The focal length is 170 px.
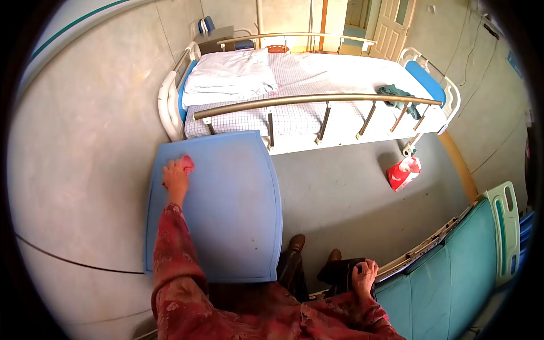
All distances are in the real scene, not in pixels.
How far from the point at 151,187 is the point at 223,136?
0.311 meters

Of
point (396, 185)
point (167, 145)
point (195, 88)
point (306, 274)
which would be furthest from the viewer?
point (396, 185)

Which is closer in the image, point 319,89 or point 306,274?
point 306,274

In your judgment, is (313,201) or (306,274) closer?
(306,274)

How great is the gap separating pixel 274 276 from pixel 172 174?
397 millimetres

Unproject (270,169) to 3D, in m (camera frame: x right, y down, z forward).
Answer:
(-0.007, 0.007, 0.518)

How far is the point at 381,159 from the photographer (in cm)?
127.2

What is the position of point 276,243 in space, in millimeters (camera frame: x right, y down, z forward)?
(9, 195, 415)

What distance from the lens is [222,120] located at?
0.746m

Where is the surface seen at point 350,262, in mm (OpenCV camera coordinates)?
(292, 364, 540)

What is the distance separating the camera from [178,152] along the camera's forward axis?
0.548 meters

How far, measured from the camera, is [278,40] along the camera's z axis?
2044mm

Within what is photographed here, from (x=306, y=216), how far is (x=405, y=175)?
31.26 inches

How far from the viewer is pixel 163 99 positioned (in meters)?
0.600

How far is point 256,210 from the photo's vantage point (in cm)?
45.3

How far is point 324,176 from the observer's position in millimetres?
1249

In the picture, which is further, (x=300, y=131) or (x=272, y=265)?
(x=300, y=131)

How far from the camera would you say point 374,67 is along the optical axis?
1.092m

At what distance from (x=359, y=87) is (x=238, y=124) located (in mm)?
822

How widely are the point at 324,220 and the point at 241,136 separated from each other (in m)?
0.821

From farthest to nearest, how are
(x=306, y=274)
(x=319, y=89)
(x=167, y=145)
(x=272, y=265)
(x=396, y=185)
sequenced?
1. (x=396, y=185)
2. (x=319, y=89)
3. (x=306, y=274)
4. (x=167, y=145)
5. (x=272, y=265)

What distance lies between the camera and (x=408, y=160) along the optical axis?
1090 millimetres

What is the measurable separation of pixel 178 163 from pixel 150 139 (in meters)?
0.275
